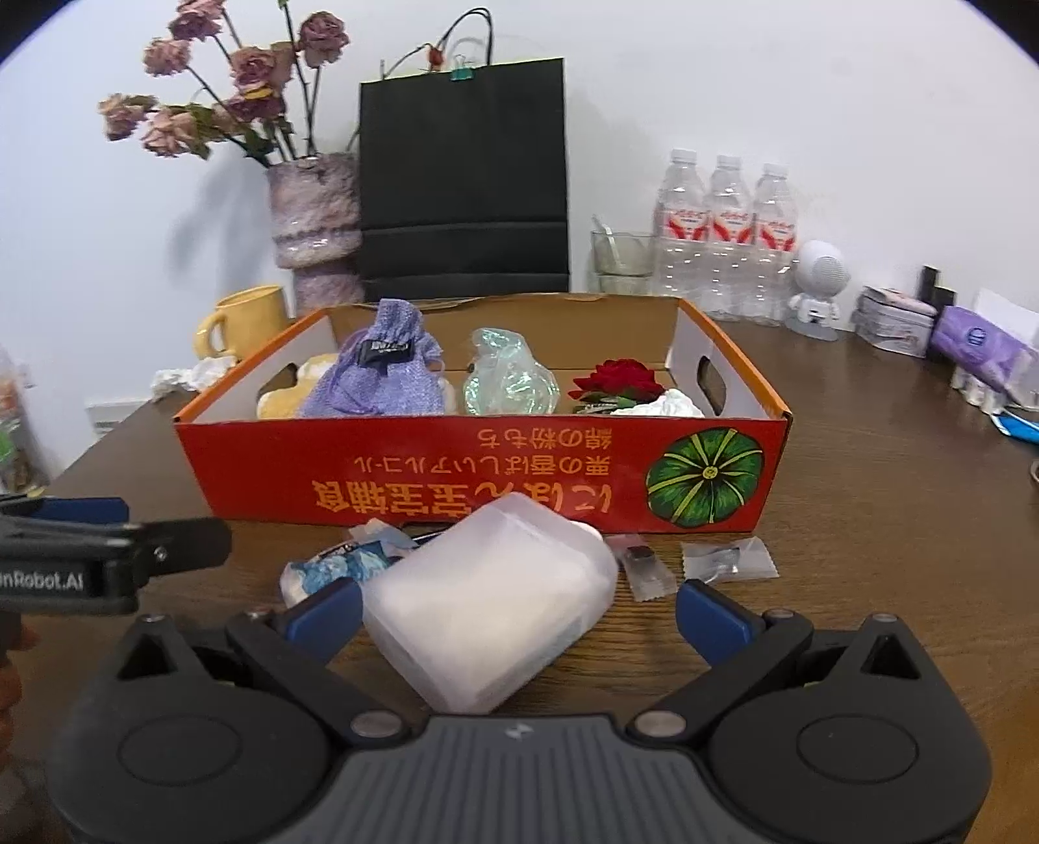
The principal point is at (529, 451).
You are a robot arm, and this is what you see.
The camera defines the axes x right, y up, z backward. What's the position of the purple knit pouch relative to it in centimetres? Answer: (-8.9, 5.3, -29.2)
